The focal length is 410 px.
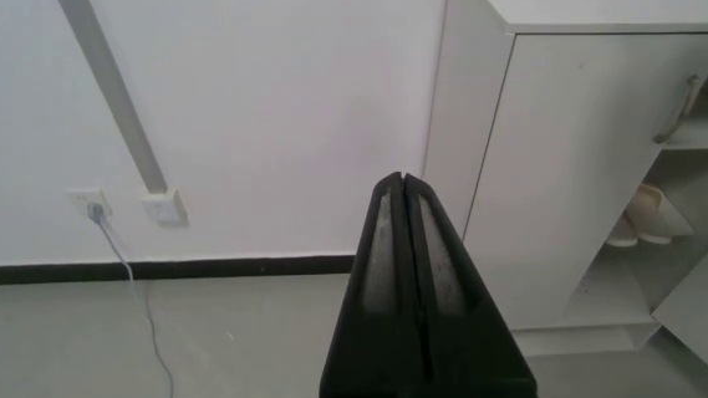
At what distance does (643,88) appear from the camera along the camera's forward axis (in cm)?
43.7

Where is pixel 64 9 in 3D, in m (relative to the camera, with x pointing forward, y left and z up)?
(0.610, 0.419, 0.275)

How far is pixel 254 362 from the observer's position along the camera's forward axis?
2.956 ft

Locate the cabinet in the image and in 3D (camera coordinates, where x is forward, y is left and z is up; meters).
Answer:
(570, 163), at (0.503, -0.273, 0.045)

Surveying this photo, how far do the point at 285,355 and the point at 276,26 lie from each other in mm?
673

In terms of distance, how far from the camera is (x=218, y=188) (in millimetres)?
862

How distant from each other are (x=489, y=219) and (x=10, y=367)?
105.7 centimetres

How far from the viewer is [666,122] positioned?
0.473 meters

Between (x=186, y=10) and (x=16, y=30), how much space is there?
0.858 ft

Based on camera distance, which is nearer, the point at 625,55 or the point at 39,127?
the point at 625,55

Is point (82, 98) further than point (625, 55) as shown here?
Yes

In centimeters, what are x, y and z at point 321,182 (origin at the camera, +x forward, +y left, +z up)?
(85.8, 6.6, 3.4)

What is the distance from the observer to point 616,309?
84.1cm

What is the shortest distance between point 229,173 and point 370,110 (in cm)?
31.3

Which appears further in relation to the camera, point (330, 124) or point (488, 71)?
point (330, 124)

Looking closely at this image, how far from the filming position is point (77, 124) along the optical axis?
0.754 meters

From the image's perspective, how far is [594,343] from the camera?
3.004 feet

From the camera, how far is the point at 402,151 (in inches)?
31.96

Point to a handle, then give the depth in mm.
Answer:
[682,101], 453 mm
